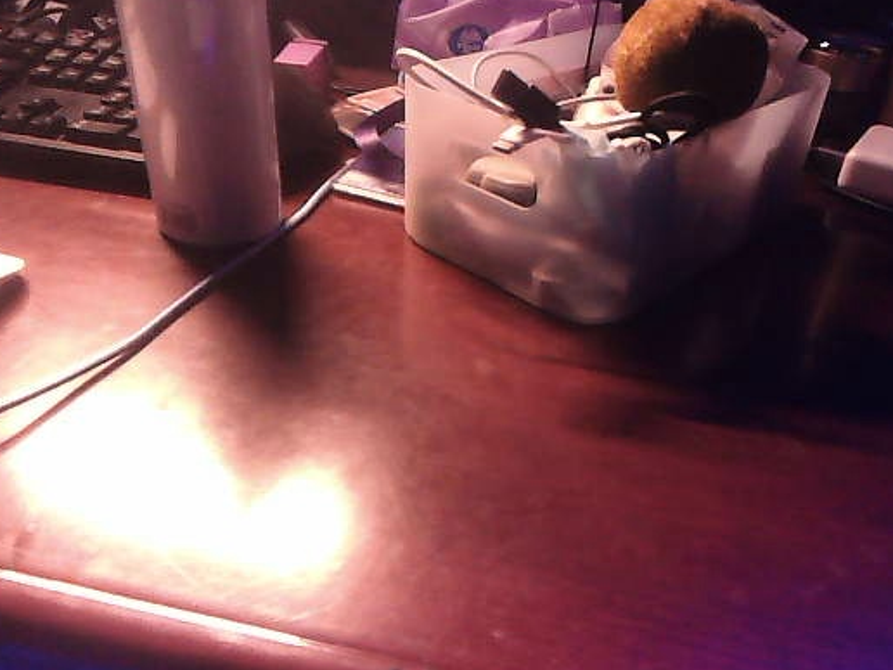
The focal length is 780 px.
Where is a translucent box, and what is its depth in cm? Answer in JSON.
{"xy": [585, 213], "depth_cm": 35.0}
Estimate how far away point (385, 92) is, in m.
0.589
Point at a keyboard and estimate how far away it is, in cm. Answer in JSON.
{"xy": [23, 75], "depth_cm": 51.5}
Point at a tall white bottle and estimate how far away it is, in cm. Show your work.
Pixel: (198, 94)
Edges: (136, 102), (273, 93)
Span in the image = sqrt((273 - 136)^2 + (102 - 93)^2) = 137 px
Real span ≈ 6.3 cm
Distance from the camera = focal length * real span / span in the image = 780 * 6.3 / 137 = 35.9 cm
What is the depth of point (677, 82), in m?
0.348
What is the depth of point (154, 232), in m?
0.421
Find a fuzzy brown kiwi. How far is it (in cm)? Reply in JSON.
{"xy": [689, 51], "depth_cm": 34.3}
